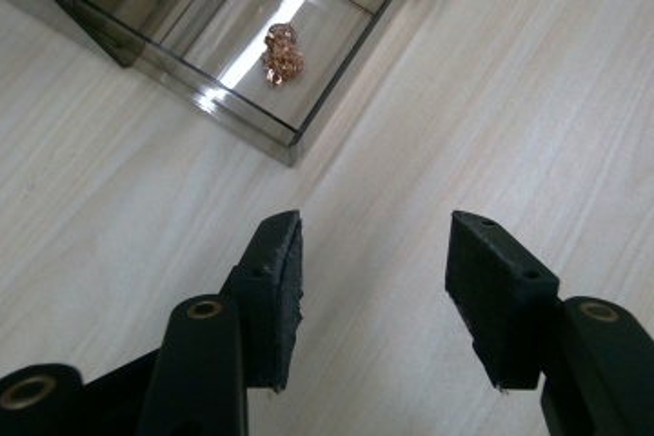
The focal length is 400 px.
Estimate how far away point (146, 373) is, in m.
0.065
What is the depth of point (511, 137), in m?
0.173
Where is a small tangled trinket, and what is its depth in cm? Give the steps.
Pixel: (280, 59)
Endpoints: (262, 59), (295, 49)
Size in the image = sqrt((295 - 262)^2 + (59 - 49)^2) = 34 px
Actual size: about 1.5 cm
Depth = focal length * actual size / size in the image = 400 * 1.5 / 34 = 17.6 cm
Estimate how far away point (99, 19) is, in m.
0.141
